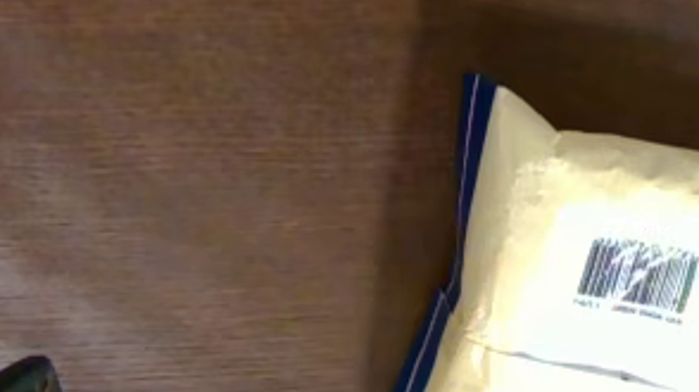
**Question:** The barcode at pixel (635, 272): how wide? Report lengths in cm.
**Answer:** 1.4 cm.

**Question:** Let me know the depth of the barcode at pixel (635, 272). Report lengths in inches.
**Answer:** 6.8 in.

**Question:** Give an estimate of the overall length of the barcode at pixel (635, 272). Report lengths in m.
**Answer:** 0.025 m.

